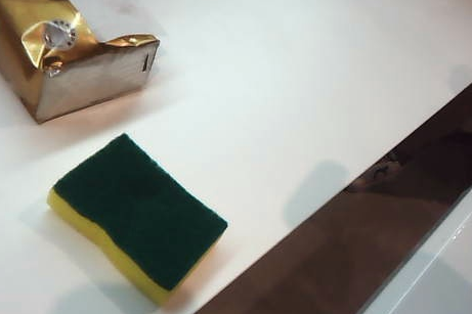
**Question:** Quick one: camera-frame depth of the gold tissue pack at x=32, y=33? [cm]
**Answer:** Roughly 31.4 centimetres.

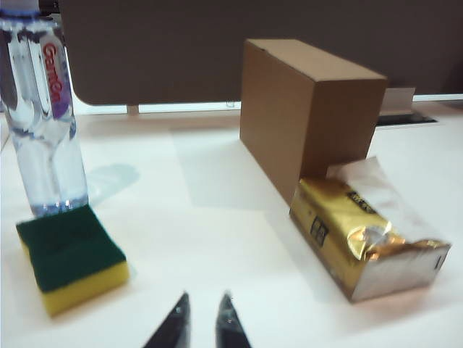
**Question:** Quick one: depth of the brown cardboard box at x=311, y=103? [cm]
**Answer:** Roughly 34.7 centimetres.

